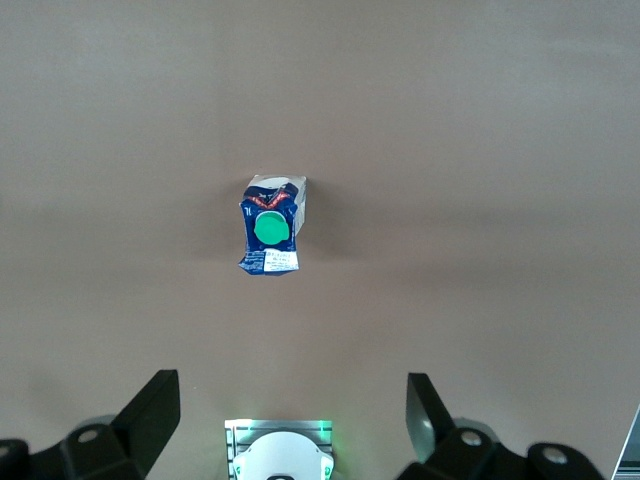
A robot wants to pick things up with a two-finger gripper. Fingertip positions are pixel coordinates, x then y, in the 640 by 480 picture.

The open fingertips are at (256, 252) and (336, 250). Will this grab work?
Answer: No

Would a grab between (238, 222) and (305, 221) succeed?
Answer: Yes

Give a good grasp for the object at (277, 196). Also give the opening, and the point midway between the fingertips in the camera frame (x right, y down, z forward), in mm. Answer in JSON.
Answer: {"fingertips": [[238, 231], [305, 228]], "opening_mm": 72, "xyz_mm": [-54, -12, 419]}

